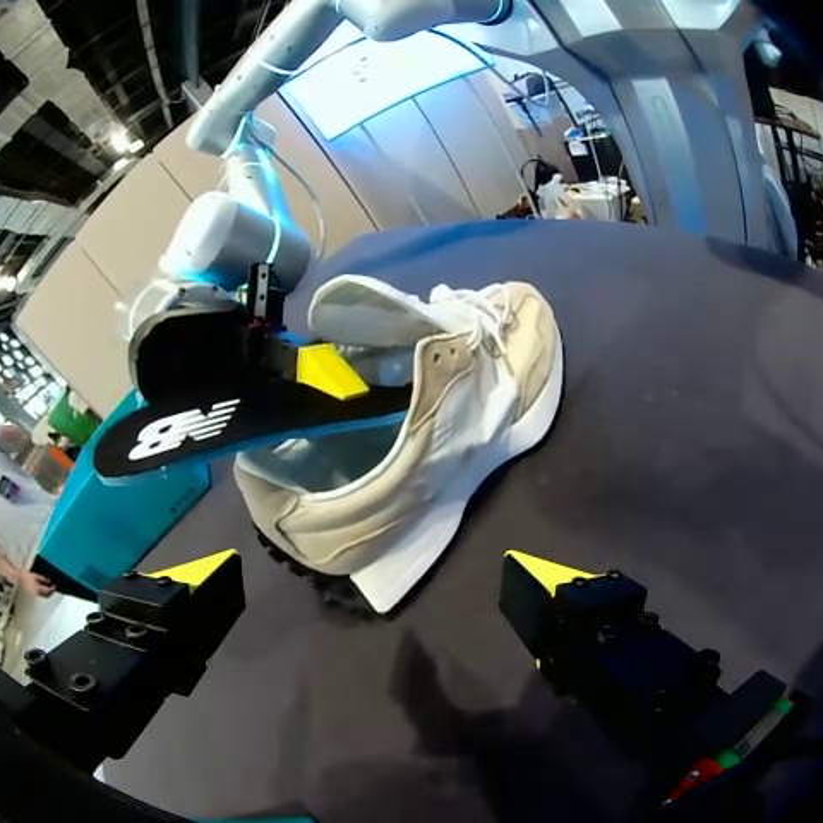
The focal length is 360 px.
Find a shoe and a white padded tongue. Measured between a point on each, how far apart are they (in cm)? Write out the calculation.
Shoe: at (360, 504), depth: about 17.1 cm
White padded tongue: at (355, 309), depth: about 19.0 cm
Difference in the image plane: about 10.1 cm
Depth difference = 19.0 - 17.1 = 1.9 cm
Distance = sqrt(difference in the image plane^2 + depth difference^2) = sqrt(10.1^2 + 1.9^2) = 10.3 cm
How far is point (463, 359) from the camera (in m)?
0.183
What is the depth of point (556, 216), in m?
1.820
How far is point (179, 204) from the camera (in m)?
1.707
